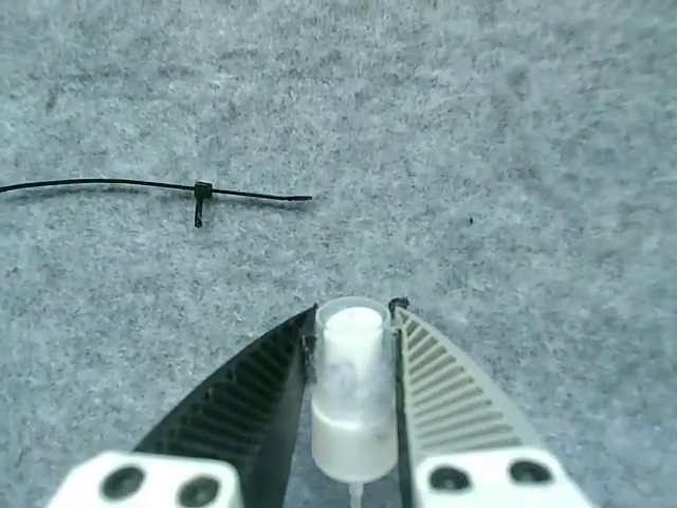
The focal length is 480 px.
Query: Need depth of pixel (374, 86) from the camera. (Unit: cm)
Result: about 14 cm
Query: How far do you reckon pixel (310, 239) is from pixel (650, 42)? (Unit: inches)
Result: about 4 in
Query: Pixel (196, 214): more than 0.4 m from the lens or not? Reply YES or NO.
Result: NO
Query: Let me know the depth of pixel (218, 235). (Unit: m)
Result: about 0.15 m
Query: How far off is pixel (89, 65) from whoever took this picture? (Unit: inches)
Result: about 6 in
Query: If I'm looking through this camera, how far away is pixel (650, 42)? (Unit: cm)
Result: about 13 cm
